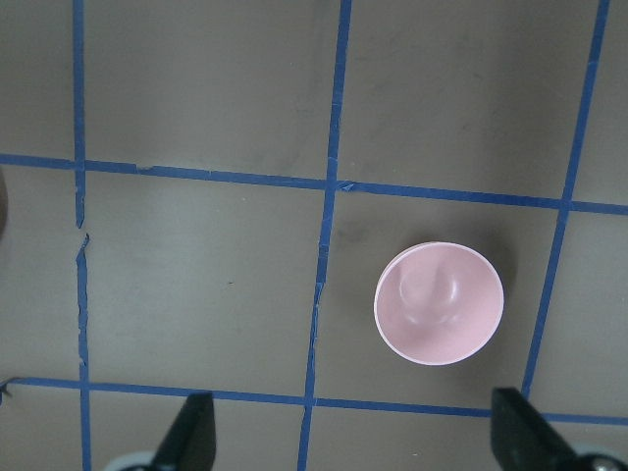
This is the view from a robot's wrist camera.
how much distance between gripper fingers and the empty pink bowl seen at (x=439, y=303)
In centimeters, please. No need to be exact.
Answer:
33
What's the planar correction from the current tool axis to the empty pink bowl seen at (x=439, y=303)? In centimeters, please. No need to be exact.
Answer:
right 11, then down 4
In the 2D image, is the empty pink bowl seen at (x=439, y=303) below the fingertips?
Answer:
no
